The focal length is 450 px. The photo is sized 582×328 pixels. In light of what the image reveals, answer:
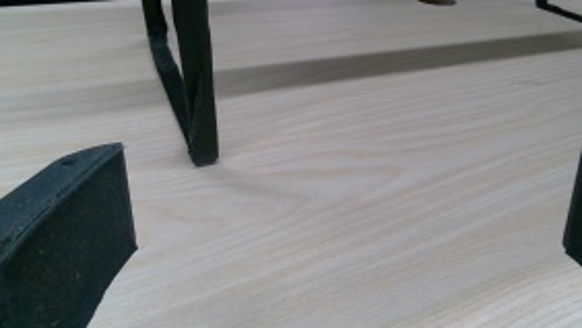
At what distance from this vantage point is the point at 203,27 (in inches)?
7.23

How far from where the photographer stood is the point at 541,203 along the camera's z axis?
21.0 cm

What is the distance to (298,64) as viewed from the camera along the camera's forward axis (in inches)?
13.31

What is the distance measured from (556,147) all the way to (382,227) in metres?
0.133

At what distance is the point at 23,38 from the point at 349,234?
328 millimetres

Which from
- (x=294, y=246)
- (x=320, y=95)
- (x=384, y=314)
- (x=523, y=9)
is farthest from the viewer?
(x=523, y=9)

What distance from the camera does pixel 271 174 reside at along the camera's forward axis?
22.2 cm

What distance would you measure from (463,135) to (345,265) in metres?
0.130

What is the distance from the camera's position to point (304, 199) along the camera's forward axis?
20.7cm

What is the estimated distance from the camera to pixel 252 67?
1.089ft

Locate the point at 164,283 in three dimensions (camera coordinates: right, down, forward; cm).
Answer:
(-4.6, 4.3, 16.6)

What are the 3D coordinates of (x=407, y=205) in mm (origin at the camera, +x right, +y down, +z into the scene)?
(54, 19, 206)

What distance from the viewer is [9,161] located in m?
0.224

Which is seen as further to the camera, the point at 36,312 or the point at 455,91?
the point at 455,91

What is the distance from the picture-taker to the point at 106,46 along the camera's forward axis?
0.355 metres

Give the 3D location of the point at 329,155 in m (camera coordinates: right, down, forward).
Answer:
(0.020, -0.005, 0.238)

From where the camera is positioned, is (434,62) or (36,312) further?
(434,62)

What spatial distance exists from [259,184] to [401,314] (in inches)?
3.52

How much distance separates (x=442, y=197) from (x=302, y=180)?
2.65 inches

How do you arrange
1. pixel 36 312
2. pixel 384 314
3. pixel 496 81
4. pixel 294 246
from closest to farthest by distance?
pixel 36 312 < pixel 384 314 < pixel 294 246 < pixel 496 81

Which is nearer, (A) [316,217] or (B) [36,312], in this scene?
(B) [36,312]

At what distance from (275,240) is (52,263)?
0.121 meters

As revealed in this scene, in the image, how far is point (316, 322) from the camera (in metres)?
0.154
